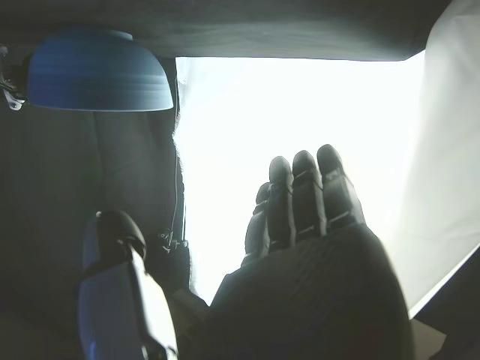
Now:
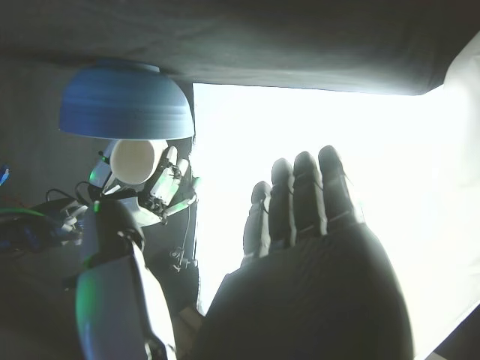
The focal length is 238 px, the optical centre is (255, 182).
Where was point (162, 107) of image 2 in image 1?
[138, 76]
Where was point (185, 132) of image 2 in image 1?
[165, 103]
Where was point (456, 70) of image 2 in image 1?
[438, 33]
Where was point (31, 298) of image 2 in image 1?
[19, 288]
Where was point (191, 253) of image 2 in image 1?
[180, 234]
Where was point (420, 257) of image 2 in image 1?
[402, 223]
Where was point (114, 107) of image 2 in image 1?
[86, 76]
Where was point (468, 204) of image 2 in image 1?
[448, 168]
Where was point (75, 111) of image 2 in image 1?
[44, 82]
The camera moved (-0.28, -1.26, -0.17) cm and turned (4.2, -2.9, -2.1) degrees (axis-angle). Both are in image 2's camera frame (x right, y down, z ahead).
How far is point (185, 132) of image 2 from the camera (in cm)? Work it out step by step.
In image 1: (165, 103)
Lens distortion: small
Without the rotation = (165, 103) rotated by (-4.2, 2.9, 2.1) degrees = (183, 120)
Parallax in y = 120 - 132 = -12 px
Pixels from centre = 120 - 182 = -62 px
Depth = (focal length × move down - pixels from centre × move ahead) / parallax = (238 × (-1.26) - (-62) × (-0.17)) / (-12) = (-299.88 - 10.54) / (-12) = -310.42 / (-12) = 25.9 cm
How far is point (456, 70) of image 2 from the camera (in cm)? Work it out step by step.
In image 1: (438, 33)
Lens distortion: too large to triangulate
Estimated depth ≈ 22.0 cm
